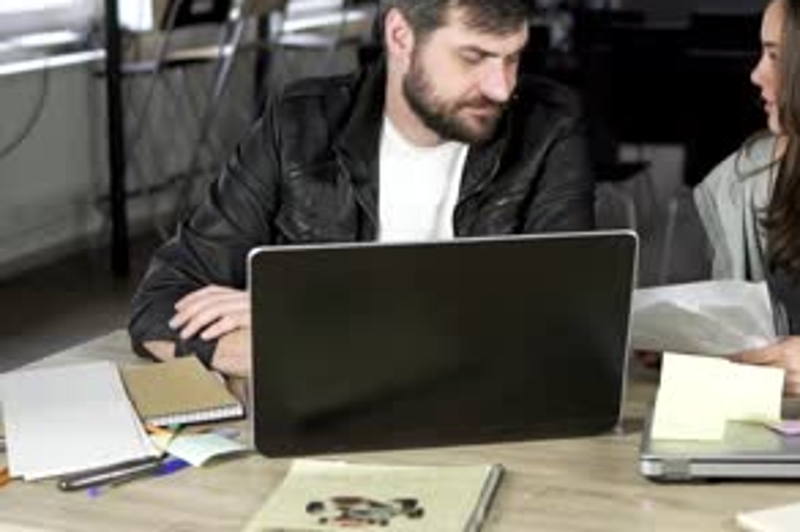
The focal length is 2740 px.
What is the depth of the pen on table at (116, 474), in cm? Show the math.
Edges: (57, 487), (162, 462)
Real span ≈ 10.5 cm
Apparent span = sqrt((162 - 57)^2 + (487 - 462)^2) = 108 px
Distance from the camera = focal length * real span / apparent span = 2740 * 10.5 / 108 = 266.4 cm
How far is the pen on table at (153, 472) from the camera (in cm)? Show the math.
Edges: (86, 493), (185, 460)
Real span ≈ 10.3 cm
Apparent span = sqrt((185 - 86)^2 + (493 - 460)^2) = 104 px
Distance from the camera = focal length * real span / apparent span = 2740 * 10.3 / 104 = 271.4 cm
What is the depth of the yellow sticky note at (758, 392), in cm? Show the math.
Edges: (754, 365), (754, 421)
Real span ≈ 5.5 cm
Apparent span = 421 - 365 = 56 px
Distance from the camera = focal length * real span / apparent span = 2740 * 5.5 / 56 = 269.1 cm
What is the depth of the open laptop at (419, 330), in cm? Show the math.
Edges: (252, 354), (628, 335)
Real span ≈ 36.8 cm
Apparent span = sqrt((628 - 252)^2 + (354 - 335)^2) = 376 px
Distance from the camera = focal length * real span / apparent span = 2740 * 36.8 / 376 = 268.2 cm
